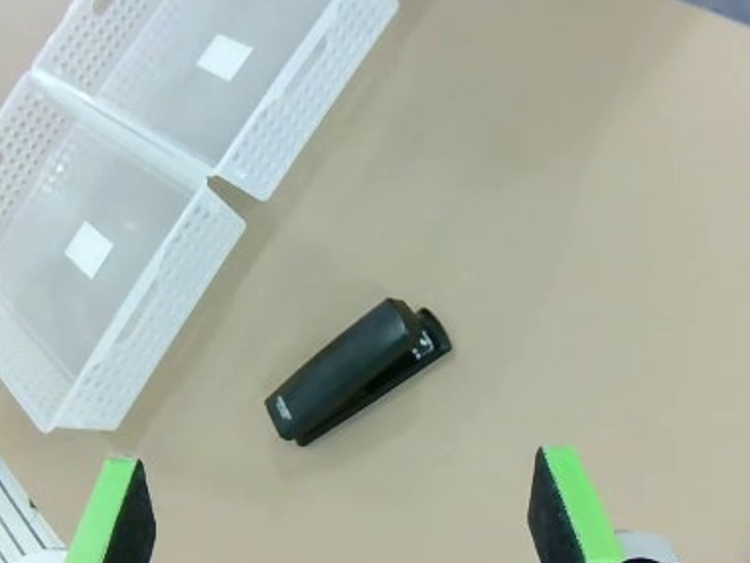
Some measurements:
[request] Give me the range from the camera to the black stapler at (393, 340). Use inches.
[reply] Estimated at 16.4in.
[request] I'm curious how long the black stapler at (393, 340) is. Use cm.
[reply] 11.9cm or so.
